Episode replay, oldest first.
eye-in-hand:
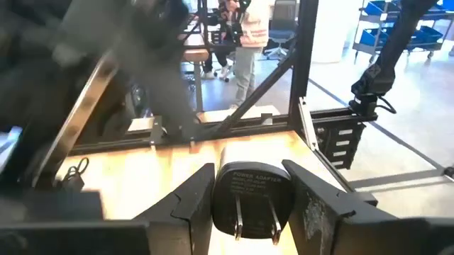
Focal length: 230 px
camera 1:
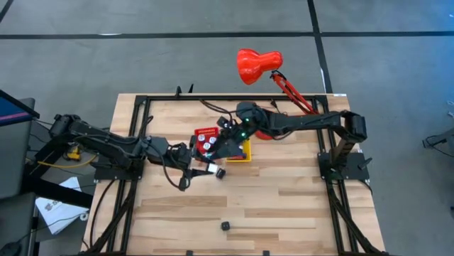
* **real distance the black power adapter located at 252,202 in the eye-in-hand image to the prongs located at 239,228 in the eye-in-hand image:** 0.4 inches
